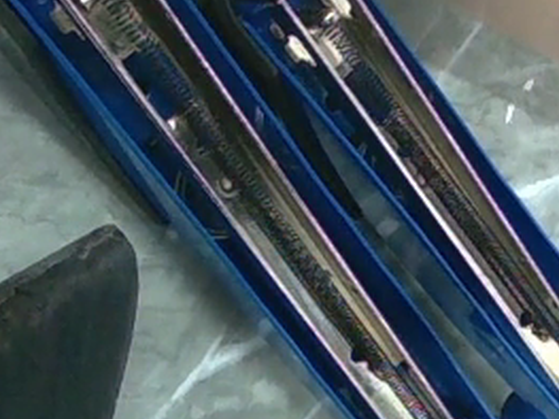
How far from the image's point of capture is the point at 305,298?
0.562 ft

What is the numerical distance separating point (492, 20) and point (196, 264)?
8.4 centimetres

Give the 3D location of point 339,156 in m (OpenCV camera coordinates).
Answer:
(0.012, -0.010, 0.173)

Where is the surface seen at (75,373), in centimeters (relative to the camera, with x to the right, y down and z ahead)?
(-2.6, 2.1, 12.5)

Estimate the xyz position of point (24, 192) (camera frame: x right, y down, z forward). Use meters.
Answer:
(-0.044, -0.003, 0.166)

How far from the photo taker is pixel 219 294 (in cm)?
18.8

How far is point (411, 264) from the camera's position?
0.637 feet

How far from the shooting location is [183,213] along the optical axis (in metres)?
0.162

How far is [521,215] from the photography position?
18.8 cm

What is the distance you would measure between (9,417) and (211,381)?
0.088 m

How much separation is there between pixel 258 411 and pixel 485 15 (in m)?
0.098

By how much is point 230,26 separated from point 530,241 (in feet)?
0.268

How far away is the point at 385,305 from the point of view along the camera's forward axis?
0.177 meters

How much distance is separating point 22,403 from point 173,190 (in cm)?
5.9

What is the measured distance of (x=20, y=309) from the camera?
0.360ft

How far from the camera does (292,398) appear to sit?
0.200 m

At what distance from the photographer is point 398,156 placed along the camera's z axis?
17.1cm

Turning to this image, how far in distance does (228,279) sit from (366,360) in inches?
1.23
